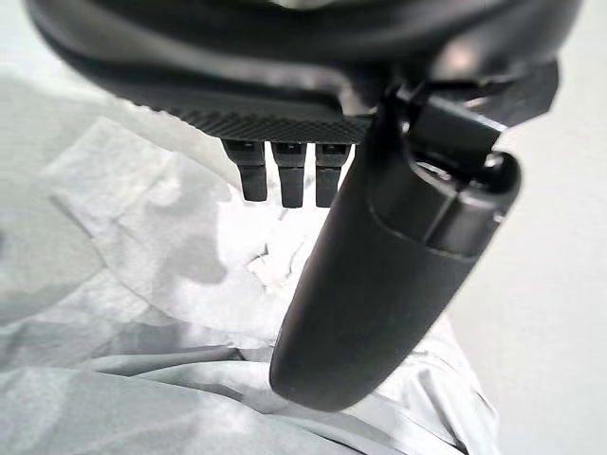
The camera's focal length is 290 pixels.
[request] So how far away from us is the spot at pixel <321, 35> in this picture? No need to be exact. Tell me briefly.
[reply] That's 0.04 metres.
[request] I'm trying to figure out if the spot at pixel <356, 386> or the spot at pixel <360, 269> is closer to the camera. Which? Tell me briefly.
[reply] Should be the spot at pixel <360, 269>.
[request] Find the depth of the spot at pixel <333, 278>. No need to be exact. Tell me briefly.
[reply] Maybe 0.07 metres.
